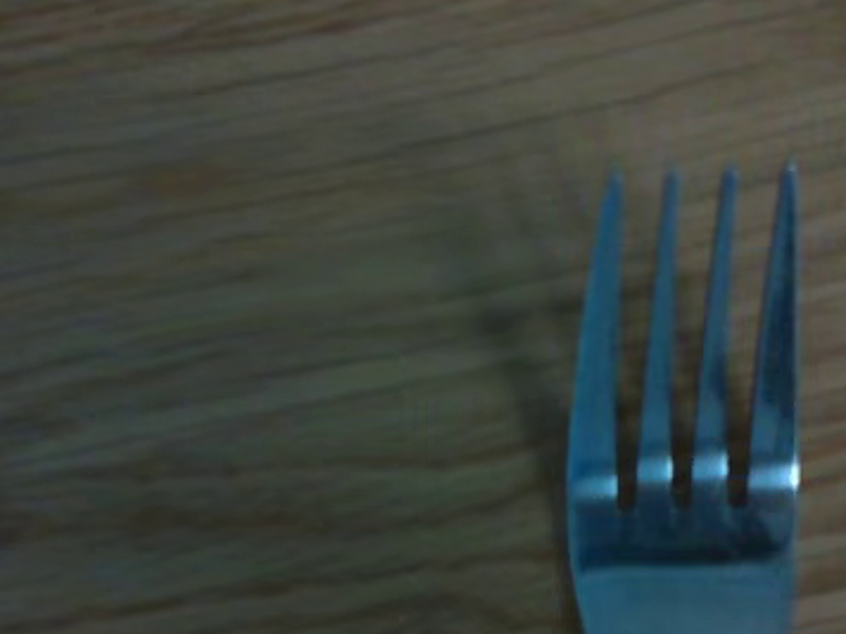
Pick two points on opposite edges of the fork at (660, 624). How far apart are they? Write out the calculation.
Real size ≈ 2.3 cm
Edge pixels: (583, 624), (790, 624)
Apparent size = 790 - 583 = 207 px
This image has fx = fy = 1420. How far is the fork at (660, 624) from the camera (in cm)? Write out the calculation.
Distance from the camera = focal length * real size / apparent size = 1420 * 2.3 / 207 = 15.8 cm
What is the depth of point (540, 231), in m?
0.178
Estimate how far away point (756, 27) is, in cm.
18.0
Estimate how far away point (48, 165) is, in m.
0.180
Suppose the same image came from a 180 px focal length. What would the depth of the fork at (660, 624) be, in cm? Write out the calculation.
Distance from the camera = focal length * real size / apparent size = 180 * 2.3 / 207 = 2.0 cm
